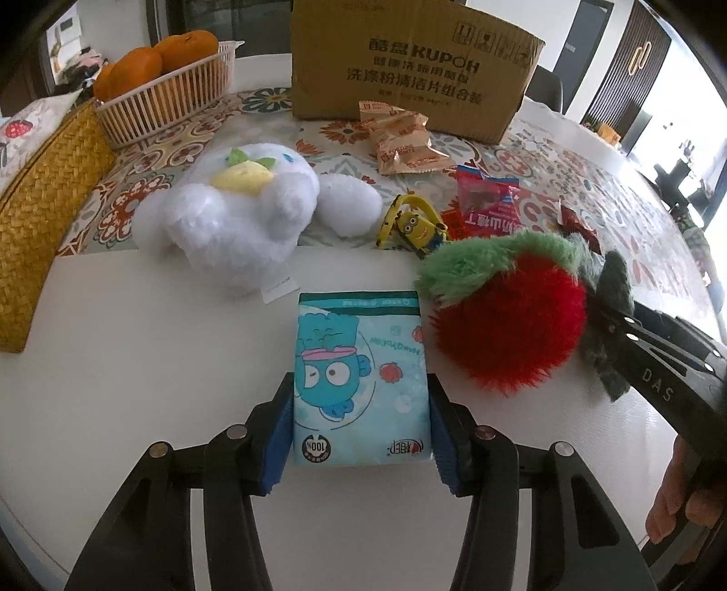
If the robot visits the blue tissue pack first and then the red furry plush, which way does it travel between them, left or right?
[1] left
[2] right
[2] right

If this photo were flipped left to right, would the red furry plush appear to the right or left of the white plush toy?
[1] left
[2] right
[1] left

Starting your eye at the white plush toy in the image and moving it to the blue tissue pack, does your gaze move right or left?
[1] right
[2] left
[1] right

